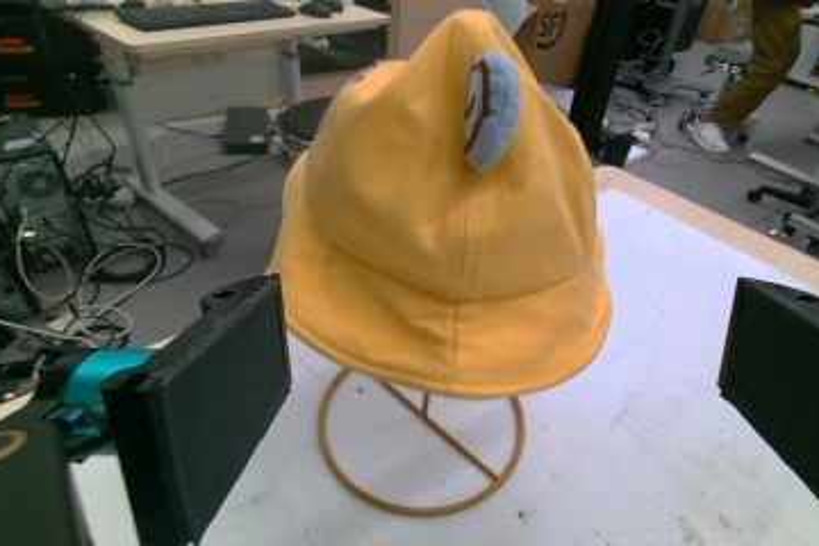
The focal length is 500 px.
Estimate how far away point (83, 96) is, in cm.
213.4
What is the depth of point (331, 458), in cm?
34.8
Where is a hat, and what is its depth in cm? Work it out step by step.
Location: (451, 214)
Endpoints: (341, 94), (540, 388)
Apparent span = √((540 − 341)² + (388 − 94)²) = 355 px
Real span ≈ 14.7 cm
Distance = focal length × real span / apparent span = 500 × 14.7 / 355 = 20.7 cm
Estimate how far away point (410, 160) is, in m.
0.194
